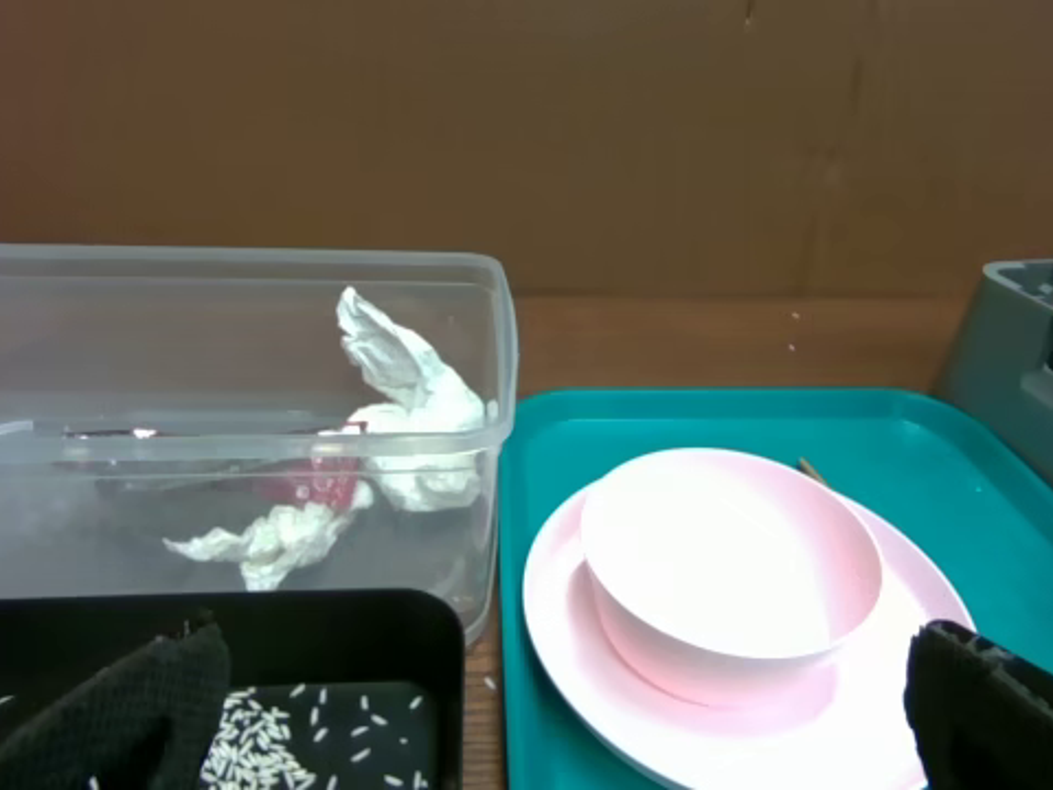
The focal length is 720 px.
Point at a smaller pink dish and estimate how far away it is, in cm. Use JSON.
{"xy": [731, 551], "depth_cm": 32.1}
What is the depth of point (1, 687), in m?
0.260
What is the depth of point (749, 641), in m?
0.300
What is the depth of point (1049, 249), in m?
0.660
